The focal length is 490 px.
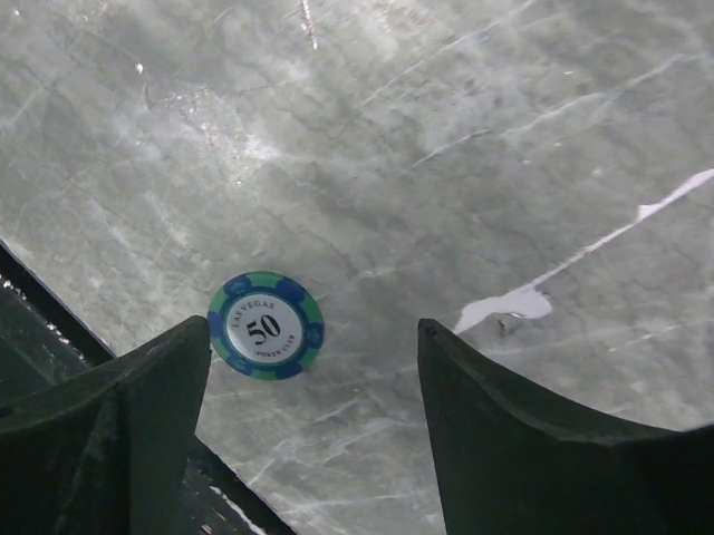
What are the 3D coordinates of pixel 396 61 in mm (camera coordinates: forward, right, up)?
(132, 11, 56)

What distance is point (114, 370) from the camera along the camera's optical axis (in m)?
0.10

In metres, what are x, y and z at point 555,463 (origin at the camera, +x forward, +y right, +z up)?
(0.058, 0.023, -0.023)

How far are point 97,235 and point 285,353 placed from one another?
74 millimetres

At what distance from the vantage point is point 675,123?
13.3 cm

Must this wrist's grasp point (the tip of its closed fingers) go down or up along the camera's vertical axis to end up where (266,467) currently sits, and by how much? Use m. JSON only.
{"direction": "down", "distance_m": 0.060}

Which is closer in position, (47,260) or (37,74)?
(37,74)

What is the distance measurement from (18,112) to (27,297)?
65mm

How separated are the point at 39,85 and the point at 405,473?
180 millimetres

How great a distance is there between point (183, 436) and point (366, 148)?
0.303 feet

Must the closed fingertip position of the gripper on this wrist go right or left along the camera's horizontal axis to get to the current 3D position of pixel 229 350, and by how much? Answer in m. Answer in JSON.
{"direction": "left", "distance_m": 0.031}

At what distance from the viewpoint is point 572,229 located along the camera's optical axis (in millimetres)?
145

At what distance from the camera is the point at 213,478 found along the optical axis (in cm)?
19.0

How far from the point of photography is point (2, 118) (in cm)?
14.5

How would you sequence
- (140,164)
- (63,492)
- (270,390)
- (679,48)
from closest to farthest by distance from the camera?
(63,492) < (679,48) < (140,164) < (270,390)

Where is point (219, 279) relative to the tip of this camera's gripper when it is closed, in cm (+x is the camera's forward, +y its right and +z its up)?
(1.0, -3.2, 1.4)

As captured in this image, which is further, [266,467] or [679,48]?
[266,467]

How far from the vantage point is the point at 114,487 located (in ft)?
0.27

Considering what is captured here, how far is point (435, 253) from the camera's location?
151 millimetres

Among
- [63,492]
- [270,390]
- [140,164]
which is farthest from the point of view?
[270,390]

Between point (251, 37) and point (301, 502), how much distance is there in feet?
0.55

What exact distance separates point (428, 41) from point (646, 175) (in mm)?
71

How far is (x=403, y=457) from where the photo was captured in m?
0.18

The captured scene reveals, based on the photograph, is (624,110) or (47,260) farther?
(47,260)

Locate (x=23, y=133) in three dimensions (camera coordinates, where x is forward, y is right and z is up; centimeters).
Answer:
(14.6, -10.5, 4.3)

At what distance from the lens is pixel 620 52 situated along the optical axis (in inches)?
5.03

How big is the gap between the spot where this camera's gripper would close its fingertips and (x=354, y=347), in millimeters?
22
